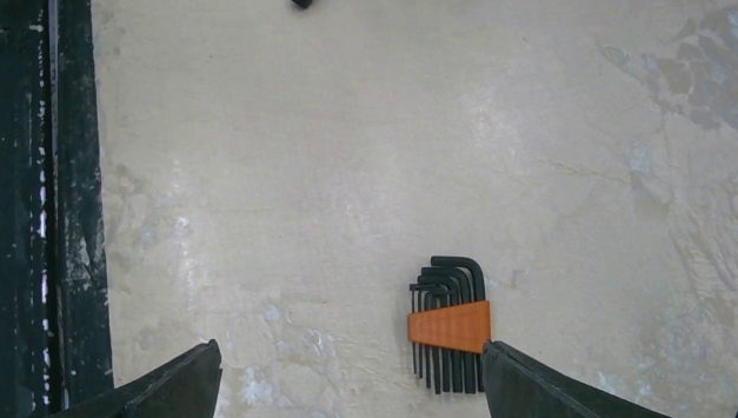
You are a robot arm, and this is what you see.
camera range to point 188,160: 36 cm
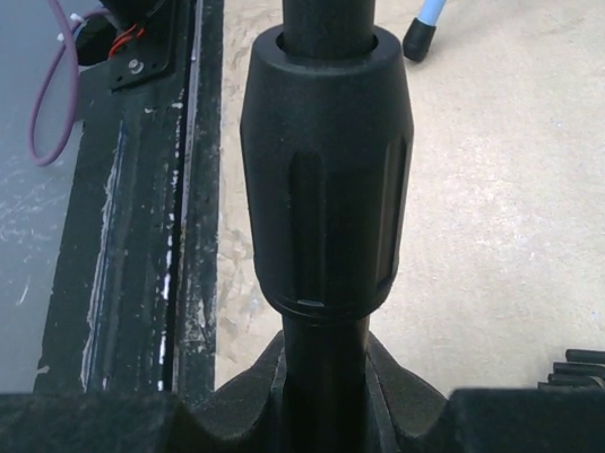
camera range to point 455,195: 30 cm
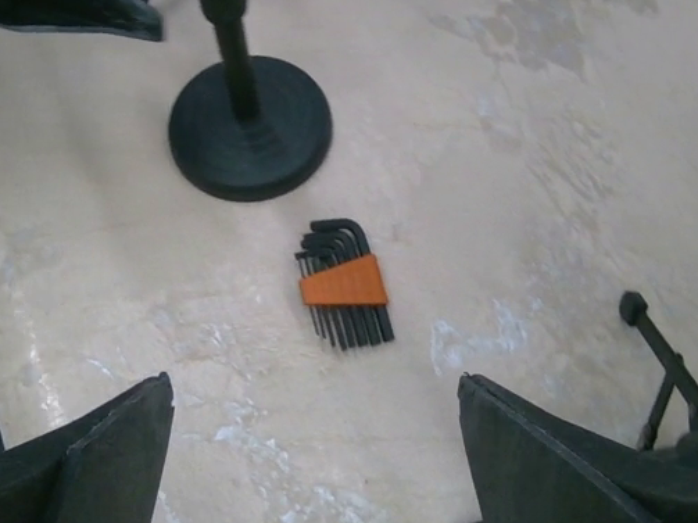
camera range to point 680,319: 36 cm
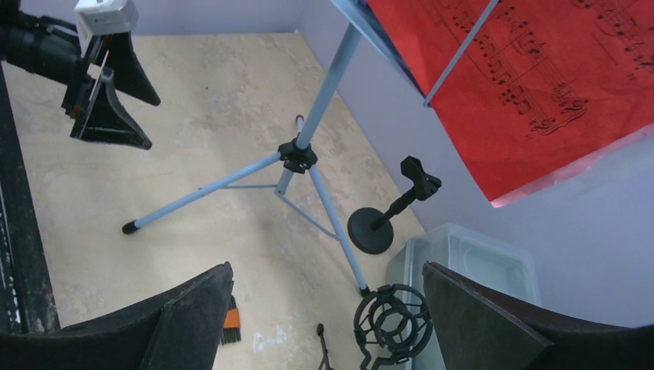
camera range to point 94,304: 51 cm
